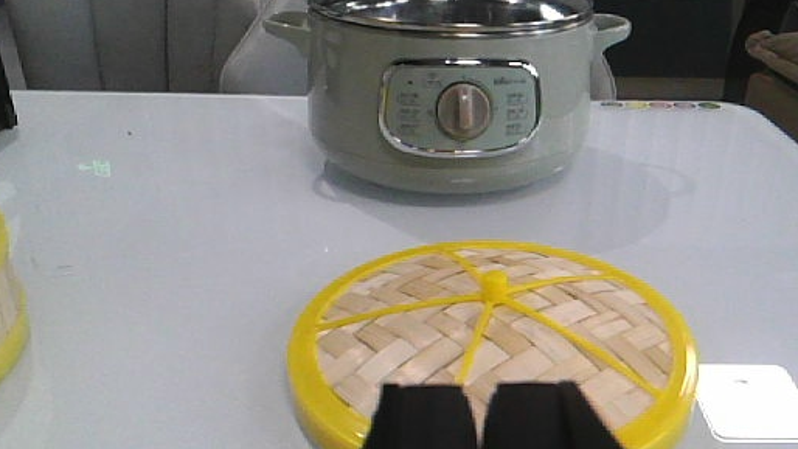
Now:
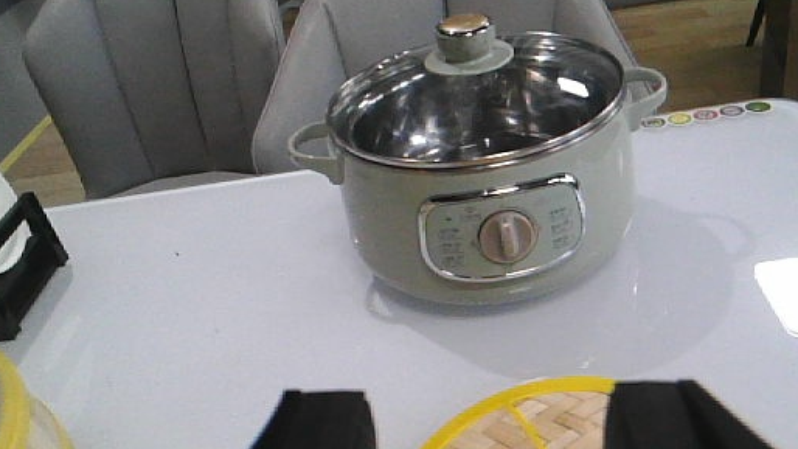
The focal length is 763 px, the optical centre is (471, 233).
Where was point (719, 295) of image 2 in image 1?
[655, 216]
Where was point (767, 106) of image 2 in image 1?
[718, 106]
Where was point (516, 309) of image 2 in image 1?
[460, 205]
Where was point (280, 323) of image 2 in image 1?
[223, 189]
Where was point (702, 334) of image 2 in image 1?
[635, 239]
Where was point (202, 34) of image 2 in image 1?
[188, 7]
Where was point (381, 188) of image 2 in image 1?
[349, 50]
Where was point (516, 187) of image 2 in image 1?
[478, 61]
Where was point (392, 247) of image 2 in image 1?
[349, 117]
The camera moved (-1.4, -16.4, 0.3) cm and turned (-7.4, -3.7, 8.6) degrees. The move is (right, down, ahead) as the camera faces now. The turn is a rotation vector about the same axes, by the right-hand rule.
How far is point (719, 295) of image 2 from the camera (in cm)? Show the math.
Same point in image 1: (655, 216)
Lens distortion: small
With the camera's turn undone = (655, 216) rotated by (7.4, 3.7, -8.6) degrees = (699, 84)
Disparity in y = 84 - 295 = -211 px
Pixels from centre = 84 - 233 = -149 px
Depth = (focal length × move down - pixels from centre × move ahead) / disparity = (763 × (-16.4) - (-149) × 0.3) / (-211) = (-12513.2 - (-44.7)) / (-211) = -12468.5 / (-211) = 59.1 cm
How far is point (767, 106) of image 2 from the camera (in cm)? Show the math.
Same point in image 1: (718, 106)
Lens distortion: small
With the camera's turn undone = (718, 106) rotated by (7.4, 3.7, -8.6) degrees = (752, -44)
Disparity in y = -44 - 106 = -150 px
Pixels from centre = -44 - 233 = -277 px
Depth = (focal length × move down - pixels from centre × move ahead) / disparity = (763 × (-16.4) - (-277) × 0.3) / (-150) = (-12513.2 - (-83.1)) / (-150) = -12430.1 / (-150) = 82.9 cm
